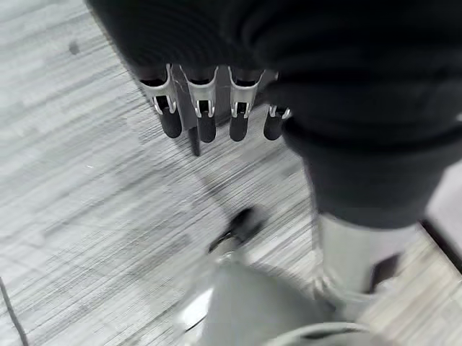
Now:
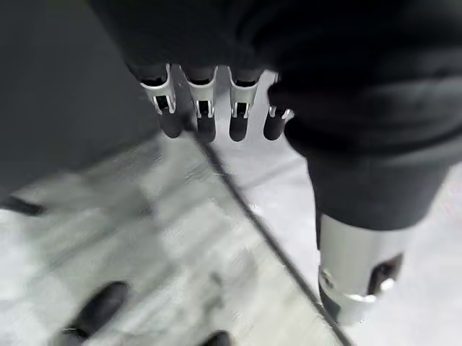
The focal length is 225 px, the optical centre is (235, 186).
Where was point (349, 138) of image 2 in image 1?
on the gripper
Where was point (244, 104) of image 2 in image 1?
on the gripper
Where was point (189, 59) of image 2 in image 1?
on the gripper
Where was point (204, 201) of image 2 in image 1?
hidden
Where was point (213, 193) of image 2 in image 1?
hidden
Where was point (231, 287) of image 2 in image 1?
hidden
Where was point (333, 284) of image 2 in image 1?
on the gripper
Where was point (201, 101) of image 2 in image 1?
on the gripper
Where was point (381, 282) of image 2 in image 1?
on the gripper
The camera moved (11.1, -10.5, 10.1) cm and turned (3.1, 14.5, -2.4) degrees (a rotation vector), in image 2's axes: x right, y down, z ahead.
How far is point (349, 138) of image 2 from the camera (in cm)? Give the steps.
Match in image 1: it moves with the camera, so can't triangulate
Estimated depth ~ 6.2 cm
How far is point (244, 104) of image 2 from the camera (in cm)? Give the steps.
Match in image 1: it moves with the camera, so can't triangulate
Estimated depth ~ 15.5 cm
